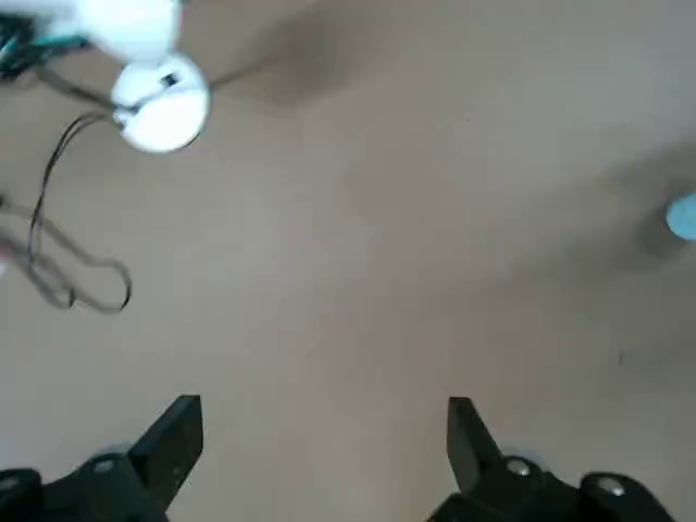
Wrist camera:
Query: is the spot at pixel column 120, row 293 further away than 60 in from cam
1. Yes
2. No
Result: 2
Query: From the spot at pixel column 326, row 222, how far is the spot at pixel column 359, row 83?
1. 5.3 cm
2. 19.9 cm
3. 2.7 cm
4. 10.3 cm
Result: 2
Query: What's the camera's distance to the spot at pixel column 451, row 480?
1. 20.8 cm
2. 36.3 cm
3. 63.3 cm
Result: 3
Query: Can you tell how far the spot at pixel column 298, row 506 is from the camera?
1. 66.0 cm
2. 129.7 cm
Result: 1
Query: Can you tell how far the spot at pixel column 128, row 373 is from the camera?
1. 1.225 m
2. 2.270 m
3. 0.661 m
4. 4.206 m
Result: 3
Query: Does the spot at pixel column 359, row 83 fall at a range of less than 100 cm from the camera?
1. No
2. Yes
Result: 2
